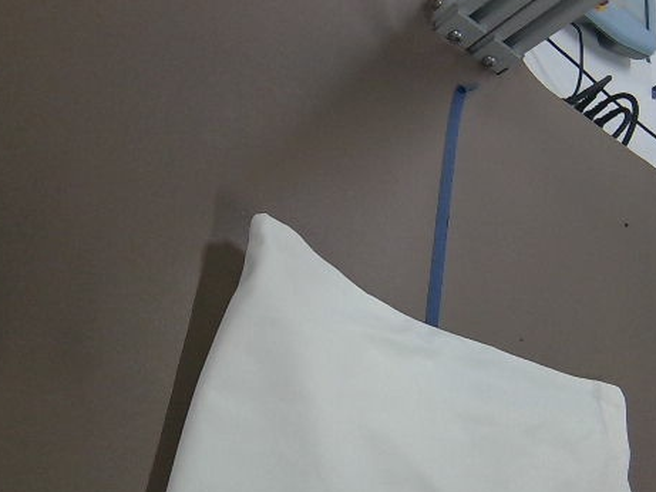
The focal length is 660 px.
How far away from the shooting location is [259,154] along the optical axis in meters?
0.344

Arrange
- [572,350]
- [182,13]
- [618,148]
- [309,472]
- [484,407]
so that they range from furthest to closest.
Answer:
[618,148] > [572,350] > [484,407] > [182,13] > [309,472]

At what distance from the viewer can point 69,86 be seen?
29.4 centimetres

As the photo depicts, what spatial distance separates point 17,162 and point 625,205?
17.89 inches

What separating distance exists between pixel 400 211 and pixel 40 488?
24.1 cm

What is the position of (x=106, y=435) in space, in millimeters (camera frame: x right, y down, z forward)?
(-88, 75, 255)

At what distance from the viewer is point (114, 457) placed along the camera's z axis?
0.254 metres

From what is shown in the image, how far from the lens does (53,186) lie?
275 millimetres

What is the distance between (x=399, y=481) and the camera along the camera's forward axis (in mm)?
328

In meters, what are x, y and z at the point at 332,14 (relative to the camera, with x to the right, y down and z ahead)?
(0.002, -0.140, 0.410)

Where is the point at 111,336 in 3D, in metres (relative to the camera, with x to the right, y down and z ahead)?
(-0.089, 0.037, 0.269)

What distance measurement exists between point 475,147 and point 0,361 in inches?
12.77

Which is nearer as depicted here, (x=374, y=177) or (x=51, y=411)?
(x=51, y=411)

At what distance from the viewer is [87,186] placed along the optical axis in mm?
284

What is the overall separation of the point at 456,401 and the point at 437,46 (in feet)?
0.789

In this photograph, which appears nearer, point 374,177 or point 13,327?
point 13,327

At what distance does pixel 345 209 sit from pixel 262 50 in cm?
9.8

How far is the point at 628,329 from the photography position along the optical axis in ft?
1.606

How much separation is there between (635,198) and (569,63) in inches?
10.48

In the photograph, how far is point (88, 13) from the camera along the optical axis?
311 millimetres

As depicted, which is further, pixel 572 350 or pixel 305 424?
pixel 572 350

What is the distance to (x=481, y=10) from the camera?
44.1 cm

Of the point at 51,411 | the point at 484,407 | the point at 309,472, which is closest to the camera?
the point at 51,411
